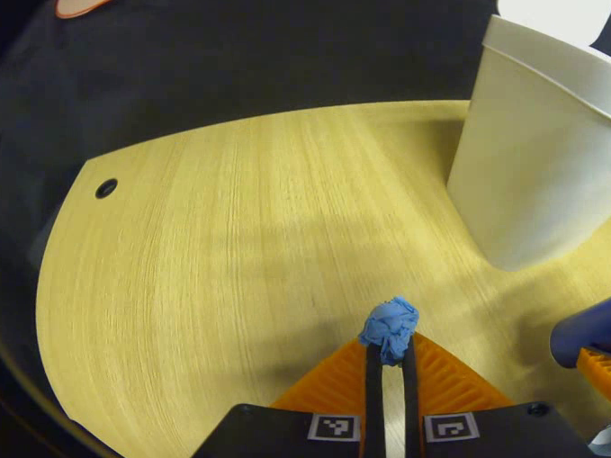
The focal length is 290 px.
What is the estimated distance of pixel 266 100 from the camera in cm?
46.5

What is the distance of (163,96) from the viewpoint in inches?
16.43

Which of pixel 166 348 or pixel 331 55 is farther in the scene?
pixel 331 55

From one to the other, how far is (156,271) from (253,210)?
0.15m

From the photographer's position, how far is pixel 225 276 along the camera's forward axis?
0.30 metres

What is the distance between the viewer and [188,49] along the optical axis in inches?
13.63

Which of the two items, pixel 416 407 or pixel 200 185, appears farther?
pixel 200 185

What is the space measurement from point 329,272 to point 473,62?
20.58 inches

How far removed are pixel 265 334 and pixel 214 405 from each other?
0.338ft

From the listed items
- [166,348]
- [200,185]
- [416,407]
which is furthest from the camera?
[200,185]

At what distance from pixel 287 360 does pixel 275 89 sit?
45.4 cm

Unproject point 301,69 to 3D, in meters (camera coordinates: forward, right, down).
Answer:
(0.415, -0.026, -0.296)

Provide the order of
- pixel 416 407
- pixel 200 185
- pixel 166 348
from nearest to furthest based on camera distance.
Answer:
pixel 416 407, pixel 166 348, pixel 200 185

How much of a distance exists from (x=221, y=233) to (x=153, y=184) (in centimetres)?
17.4

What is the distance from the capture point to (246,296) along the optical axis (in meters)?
0.28

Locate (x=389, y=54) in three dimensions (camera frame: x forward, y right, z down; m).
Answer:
(0.395, 0.121, -0.341)

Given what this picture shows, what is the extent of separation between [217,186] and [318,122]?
0.21 m

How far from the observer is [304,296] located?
27.8 centimetres

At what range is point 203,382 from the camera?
23.2cm

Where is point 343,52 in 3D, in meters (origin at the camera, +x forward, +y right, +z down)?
(0.389, 0.040, -0.326)

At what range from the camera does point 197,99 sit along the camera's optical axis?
0.44 meters

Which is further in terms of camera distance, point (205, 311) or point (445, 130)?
point (445, 130)

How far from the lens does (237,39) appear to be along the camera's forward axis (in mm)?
347
